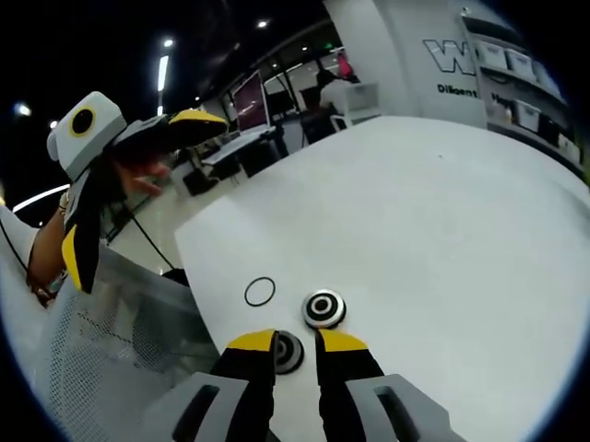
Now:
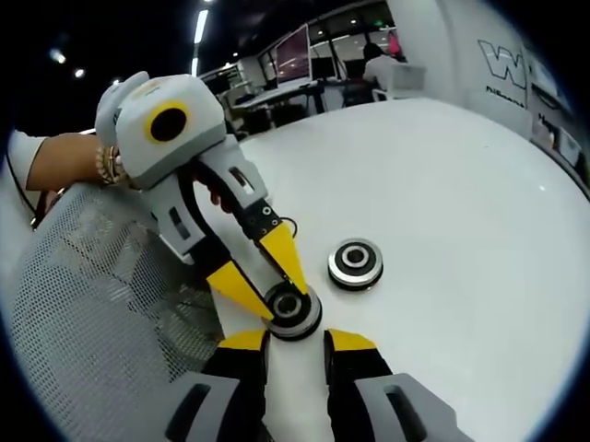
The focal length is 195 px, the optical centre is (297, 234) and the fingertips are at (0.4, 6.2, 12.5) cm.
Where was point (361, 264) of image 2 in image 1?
[327, 310]
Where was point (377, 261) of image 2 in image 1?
[339, 305]
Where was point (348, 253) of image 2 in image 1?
[316, 304]
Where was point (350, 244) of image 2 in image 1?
[317, 296]
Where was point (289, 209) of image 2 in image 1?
[266, 267]
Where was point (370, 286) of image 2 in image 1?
[338, 324]
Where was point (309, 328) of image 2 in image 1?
[294, 365]
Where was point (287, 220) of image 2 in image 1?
[265, 279]
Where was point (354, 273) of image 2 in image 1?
[322, 318]
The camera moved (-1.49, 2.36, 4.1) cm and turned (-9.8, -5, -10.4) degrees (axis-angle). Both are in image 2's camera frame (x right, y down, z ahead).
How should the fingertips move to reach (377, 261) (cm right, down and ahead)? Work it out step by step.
Same point in image 1: (339, 305)
Lens distortion: too large to triangulate
Estimated depth: about 13.4 cm
Right of the camera: about 5.9 cm
Down from the camera: about 2.0 cm
Offset = (right, down, depth) - fingertips = (5.9, 2.0, 13.4) - (0.4, 6.2, 12.5) = (5.5, -4.2, 0.9) cm
Is that point where the fingertips would close? no
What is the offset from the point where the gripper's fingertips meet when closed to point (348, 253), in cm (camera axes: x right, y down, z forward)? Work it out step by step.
Same point in image 1: (316, 304)
Lens distortion: small
With the camera's turn undone = (316, 304) rotated by (9.8, 5, 10.4) degrees = (322, 272)
Shift in x = 322 - 348 = -26 px
Pixels from centre = 322 - 297 = 25 px
Depth = (focal length * move right - pixels from centre * move ahead) / shift = (195 * (-1.49) - 25 * 4.1) / (-26) = (-290.55 - 102.5) / (-26) = -393.05 / (-26) = 15.1 cm
Right of the camera: about 4.1 cm
Down from the camera: about 1.6 cm
Offset = (right, down, depth) - fingertips = (4.1, 1.6, 15.1) - (0.4, 6.2, 12.5) = (3.7, -4.6, 2.6) cm
Is that point where the fingertips would close? no
